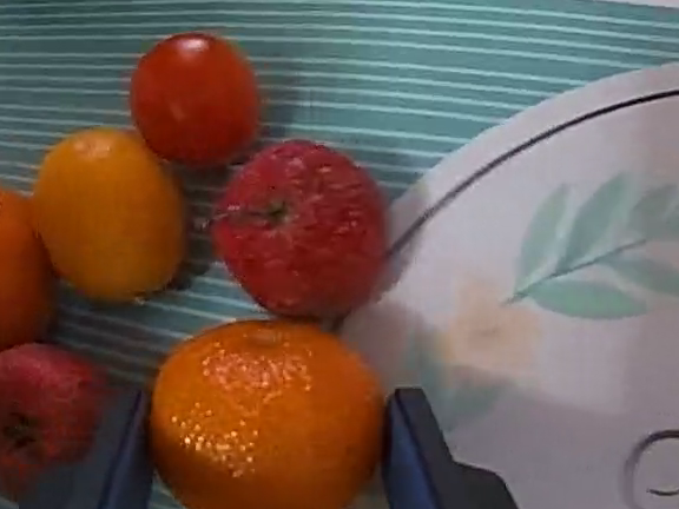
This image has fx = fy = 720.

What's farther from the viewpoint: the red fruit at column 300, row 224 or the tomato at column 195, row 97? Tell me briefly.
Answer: The tomato, I'd say.
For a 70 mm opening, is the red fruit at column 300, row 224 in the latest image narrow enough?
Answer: yes
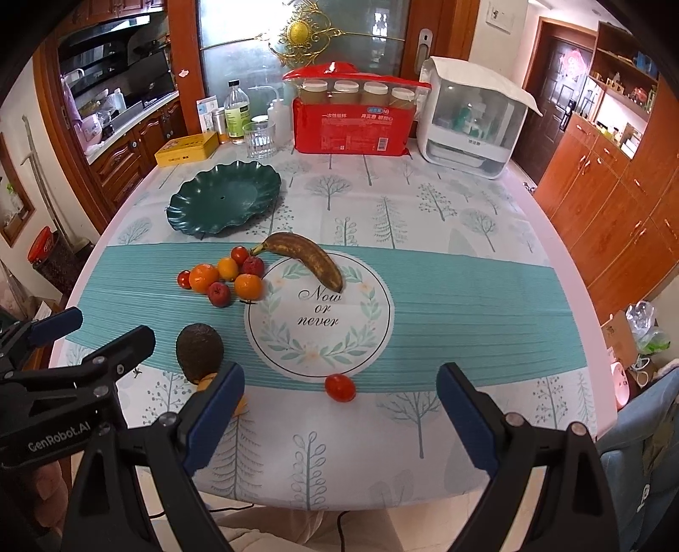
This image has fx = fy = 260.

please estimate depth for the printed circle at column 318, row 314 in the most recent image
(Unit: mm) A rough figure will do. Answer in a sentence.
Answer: It's about 346 mm away.
